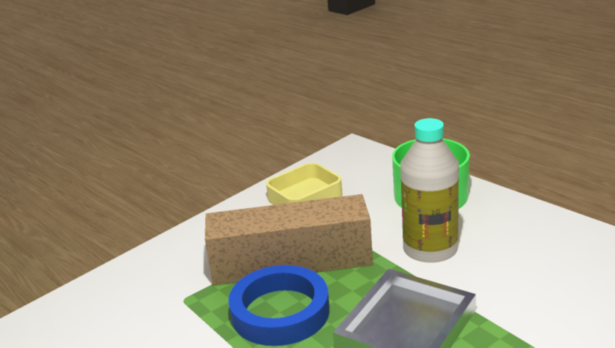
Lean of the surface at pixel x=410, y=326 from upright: 90°
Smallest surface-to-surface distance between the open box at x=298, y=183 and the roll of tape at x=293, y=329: 13.7 cm
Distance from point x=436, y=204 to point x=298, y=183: 26.3 cm
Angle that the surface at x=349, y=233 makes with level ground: 90°
